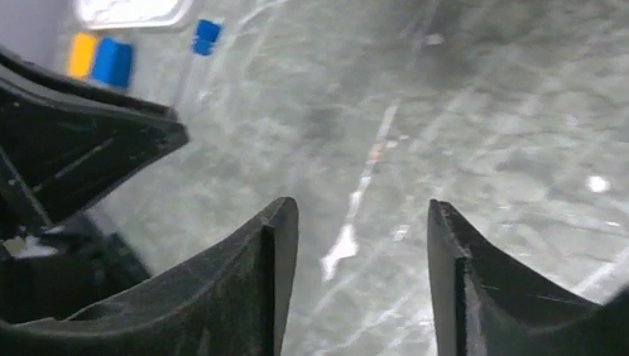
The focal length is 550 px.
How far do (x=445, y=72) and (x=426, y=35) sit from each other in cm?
2.5

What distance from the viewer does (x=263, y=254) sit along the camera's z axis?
12.1cm

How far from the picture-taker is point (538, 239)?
0.764 ft

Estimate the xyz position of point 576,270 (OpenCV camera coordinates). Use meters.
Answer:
(0.110, 0.039, 0.220)

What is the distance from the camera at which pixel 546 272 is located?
0.755ft

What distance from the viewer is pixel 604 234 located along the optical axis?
212mm

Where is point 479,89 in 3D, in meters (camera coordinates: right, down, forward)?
(0.080, -0.043, 0.257)

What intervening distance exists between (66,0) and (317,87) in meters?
0.453

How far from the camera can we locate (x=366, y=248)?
305 millimetres

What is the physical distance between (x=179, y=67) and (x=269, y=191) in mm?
157

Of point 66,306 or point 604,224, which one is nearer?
point 604,224

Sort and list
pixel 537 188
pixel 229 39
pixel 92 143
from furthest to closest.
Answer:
1. pixel 229 39
2. pixel 92 143
3. pixel 537 188

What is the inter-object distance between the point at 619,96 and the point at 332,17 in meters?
0.181

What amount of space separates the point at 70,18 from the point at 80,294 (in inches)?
13.04

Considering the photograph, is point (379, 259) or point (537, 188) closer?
point (537, 188)

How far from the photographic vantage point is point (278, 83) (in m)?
0.368

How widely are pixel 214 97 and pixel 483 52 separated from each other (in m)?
0.228

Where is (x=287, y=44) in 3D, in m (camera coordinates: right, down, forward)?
(-0.017, -0.088, 0.363)

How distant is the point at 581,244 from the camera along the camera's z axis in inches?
8.63

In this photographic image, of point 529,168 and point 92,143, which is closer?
point 529,168

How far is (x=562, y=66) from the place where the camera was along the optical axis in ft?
0.744

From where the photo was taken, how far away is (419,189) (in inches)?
11.04

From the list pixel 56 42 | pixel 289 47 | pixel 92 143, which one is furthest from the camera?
pixel 56 42
